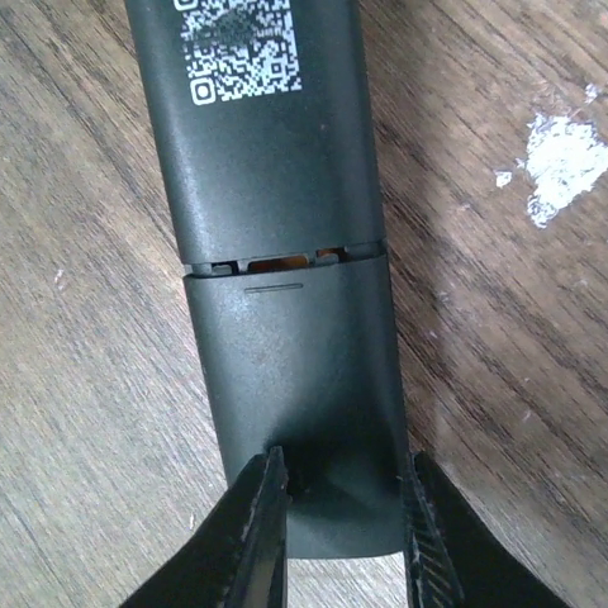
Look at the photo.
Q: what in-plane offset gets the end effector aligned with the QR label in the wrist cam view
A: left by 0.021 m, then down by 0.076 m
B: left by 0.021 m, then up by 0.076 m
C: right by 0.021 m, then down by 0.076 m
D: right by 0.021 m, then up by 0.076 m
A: B
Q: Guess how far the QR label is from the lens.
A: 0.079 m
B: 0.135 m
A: A
